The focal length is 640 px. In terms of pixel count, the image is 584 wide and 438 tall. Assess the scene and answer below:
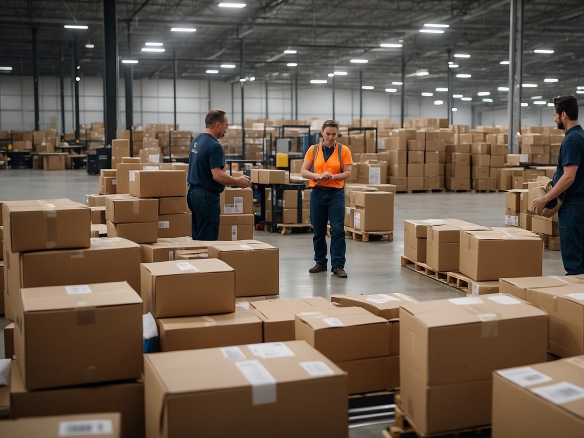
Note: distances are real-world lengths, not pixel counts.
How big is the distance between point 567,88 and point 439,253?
36.5m

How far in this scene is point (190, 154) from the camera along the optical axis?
564 centimetres

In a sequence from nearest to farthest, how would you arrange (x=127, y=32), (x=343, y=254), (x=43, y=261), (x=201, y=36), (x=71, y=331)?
1. (x=71, y=331)
2. (x=43, y=261)
3. (x=343, y=254)
4. (x=127, y=32)
5. (x=201, y=36)

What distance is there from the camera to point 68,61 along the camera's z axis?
3404cm

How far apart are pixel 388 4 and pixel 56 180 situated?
12229 millimetres

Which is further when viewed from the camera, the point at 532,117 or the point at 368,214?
the point at 532,117

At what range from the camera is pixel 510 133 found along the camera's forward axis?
15.5m

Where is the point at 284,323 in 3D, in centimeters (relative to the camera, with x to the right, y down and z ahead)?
(-4, 57, 344)

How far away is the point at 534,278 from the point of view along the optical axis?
362 cm

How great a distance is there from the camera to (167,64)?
1316 inches

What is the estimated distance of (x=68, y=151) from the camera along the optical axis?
27735 mm

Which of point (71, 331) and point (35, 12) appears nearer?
point (71, 331)

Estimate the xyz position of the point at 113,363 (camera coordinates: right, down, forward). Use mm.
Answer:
(-747, 605, 2709)

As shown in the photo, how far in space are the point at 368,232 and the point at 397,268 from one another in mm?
1969

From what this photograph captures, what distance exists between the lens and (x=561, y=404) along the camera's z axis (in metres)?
2.07

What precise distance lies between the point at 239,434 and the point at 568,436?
1093 mm

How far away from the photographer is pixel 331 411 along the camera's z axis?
2343 millimetres

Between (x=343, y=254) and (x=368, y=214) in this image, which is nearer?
(x=343, y=254)

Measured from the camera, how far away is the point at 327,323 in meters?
3.23

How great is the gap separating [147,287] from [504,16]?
69.6 ft

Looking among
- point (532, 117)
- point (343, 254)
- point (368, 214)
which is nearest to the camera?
point (343, 254)

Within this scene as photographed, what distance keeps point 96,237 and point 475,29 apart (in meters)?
22.1

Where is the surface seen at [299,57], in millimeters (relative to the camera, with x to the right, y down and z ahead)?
(390, -8014, 31573)
